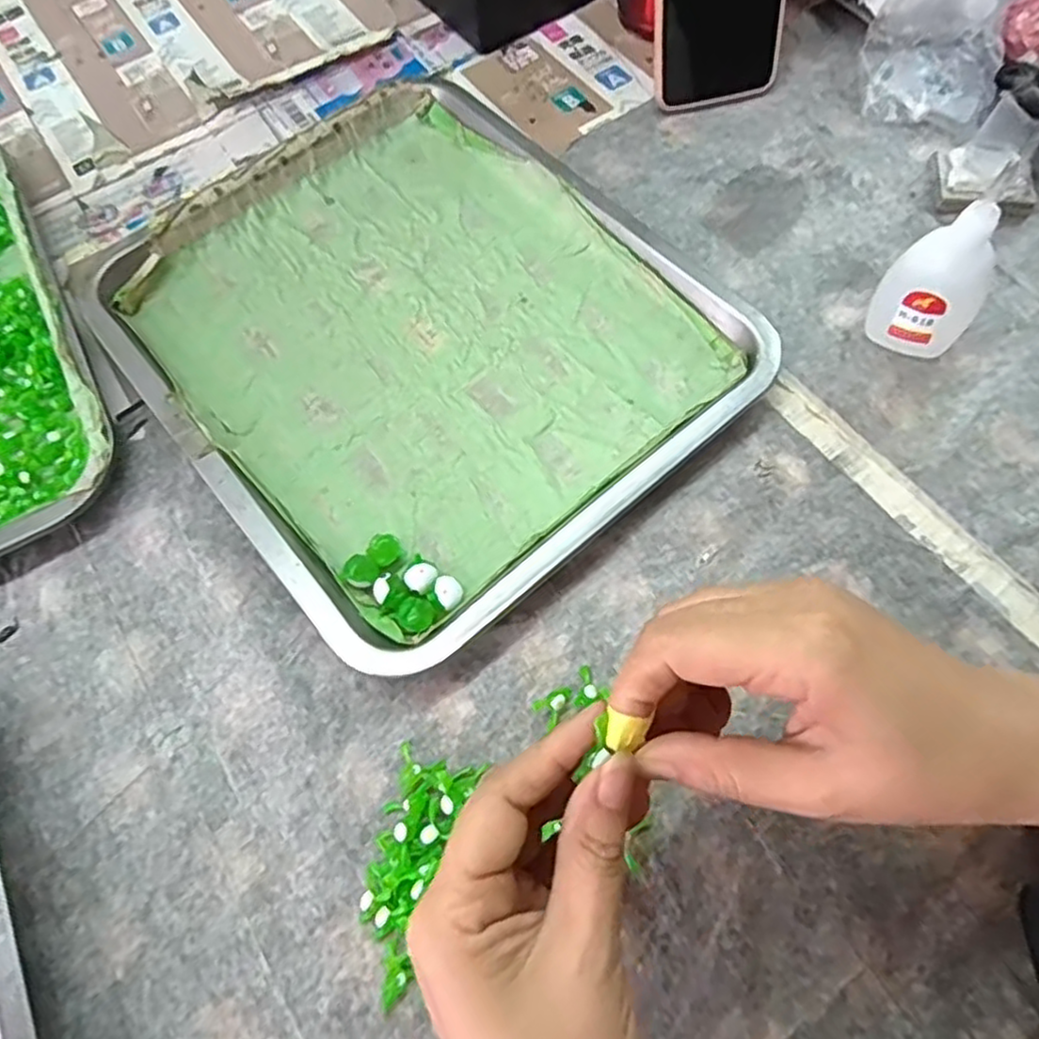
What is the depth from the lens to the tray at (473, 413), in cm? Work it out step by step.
Opposite edges: (324, 644), (765, 316)
Real span across the view ~ 29.2 cm
Span in pixels = sqrt((765 - 324)**2 + (644 - 316)**2) = 550 px
Focal length ~ 700 px
Depth = focal length * real span / span in pixels = 700 * 29.2 / 550 = 37.2 cm
